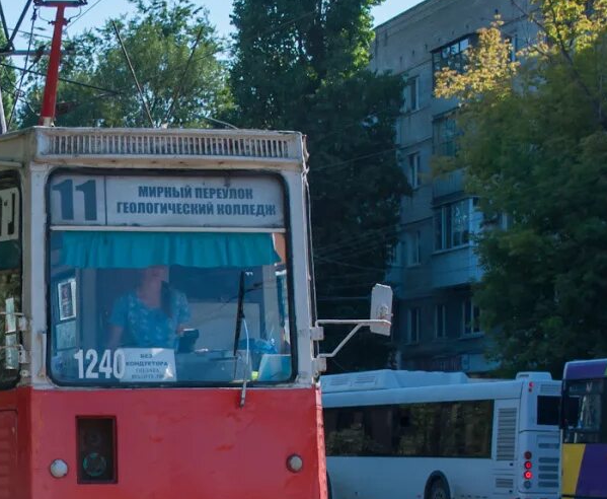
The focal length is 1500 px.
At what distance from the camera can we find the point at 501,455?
26573 mm

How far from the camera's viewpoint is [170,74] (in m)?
52.9

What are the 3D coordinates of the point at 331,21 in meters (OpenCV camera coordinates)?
(0.86, -6.98, 46.48)

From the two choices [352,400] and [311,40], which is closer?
[352,400]

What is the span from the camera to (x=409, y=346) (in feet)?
170

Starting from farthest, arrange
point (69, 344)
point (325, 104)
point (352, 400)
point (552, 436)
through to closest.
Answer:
point (325, 104)
point (352, 400)
point (552, 436)
point (69, 344)

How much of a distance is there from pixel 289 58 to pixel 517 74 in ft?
41.2

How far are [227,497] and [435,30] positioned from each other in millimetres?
43756

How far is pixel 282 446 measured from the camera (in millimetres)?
7790

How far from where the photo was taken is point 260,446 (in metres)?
7.75

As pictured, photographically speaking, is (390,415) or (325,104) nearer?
(390,415)

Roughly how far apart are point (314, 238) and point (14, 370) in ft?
129

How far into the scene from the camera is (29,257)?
24.9 feet

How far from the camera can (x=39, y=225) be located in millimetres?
7612

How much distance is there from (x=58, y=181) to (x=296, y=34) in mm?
39717

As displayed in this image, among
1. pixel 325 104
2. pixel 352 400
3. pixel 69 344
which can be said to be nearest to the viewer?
pixel 69 344

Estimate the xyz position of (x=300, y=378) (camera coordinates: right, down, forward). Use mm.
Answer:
(-16, 683, 7897)

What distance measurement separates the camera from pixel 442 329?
50.2 m

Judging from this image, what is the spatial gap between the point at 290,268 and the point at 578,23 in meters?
26.6

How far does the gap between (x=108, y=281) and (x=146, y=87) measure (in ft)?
148

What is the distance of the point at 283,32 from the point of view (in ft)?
154

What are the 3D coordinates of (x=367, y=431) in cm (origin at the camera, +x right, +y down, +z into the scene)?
(131, 374, 3068)

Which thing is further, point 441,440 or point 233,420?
point 441,440
